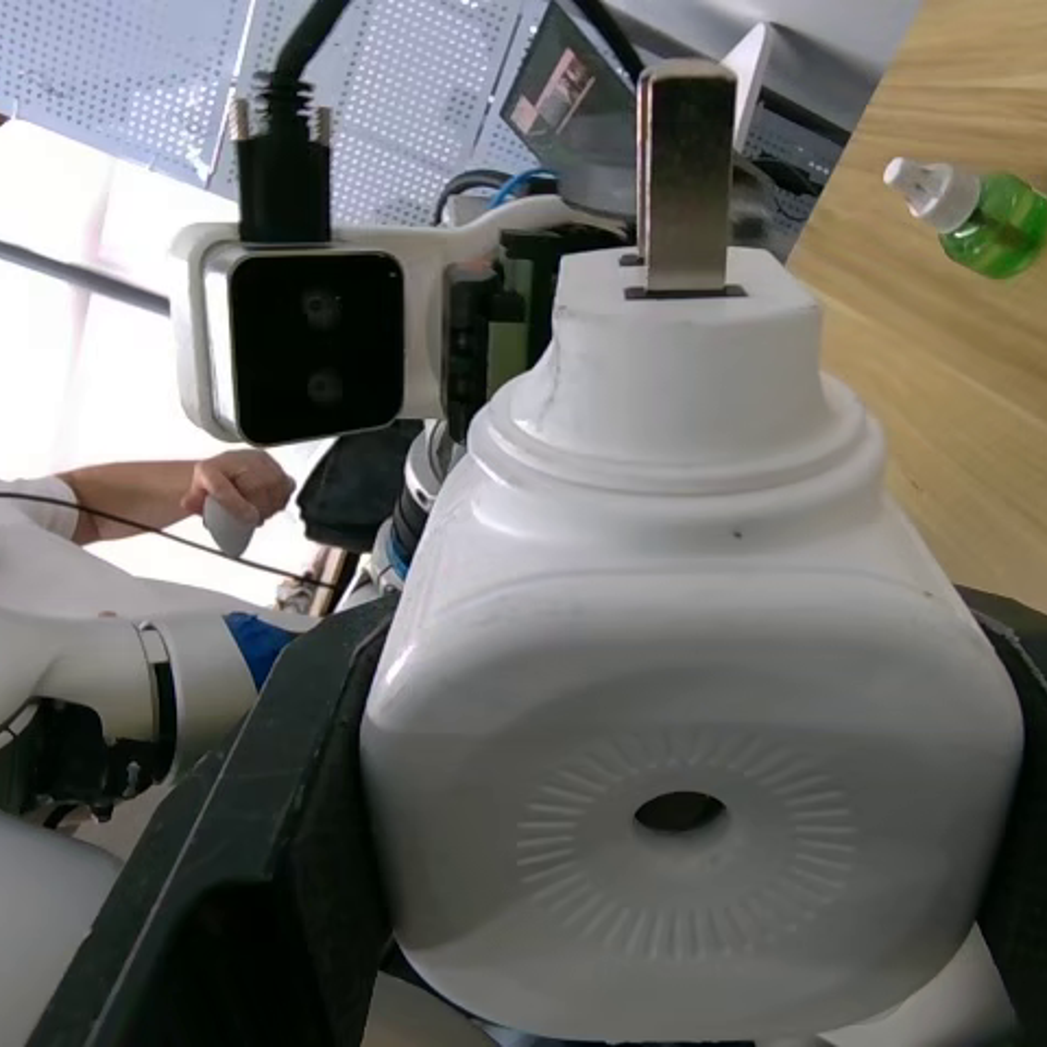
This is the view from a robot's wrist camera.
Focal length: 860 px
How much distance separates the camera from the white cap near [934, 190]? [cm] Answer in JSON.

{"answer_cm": 40.3}

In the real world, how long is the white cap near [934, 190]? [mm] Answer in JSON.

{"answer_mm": 45}

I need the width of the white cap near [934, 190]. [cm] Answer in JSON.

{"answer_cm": 2.6}

